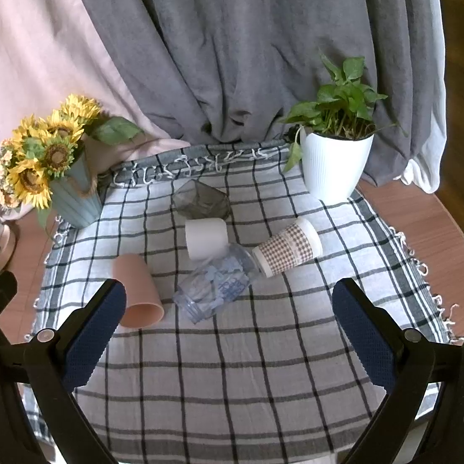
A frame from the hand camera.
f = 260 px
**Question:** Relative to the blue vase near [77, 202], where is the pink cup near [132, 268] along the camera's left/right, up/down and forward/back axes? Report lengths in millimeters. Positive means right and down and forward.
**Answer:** 179, 108, -112

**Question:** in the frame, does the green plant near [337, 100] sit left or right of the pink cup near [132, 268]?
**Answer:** right

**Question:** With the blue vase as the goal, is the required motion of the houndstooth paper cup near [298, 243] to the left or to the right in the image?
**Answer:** left

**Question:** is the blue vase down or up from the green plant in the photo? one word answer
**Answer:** down

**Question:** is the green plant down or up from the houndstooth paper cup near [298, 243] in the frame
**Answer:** up

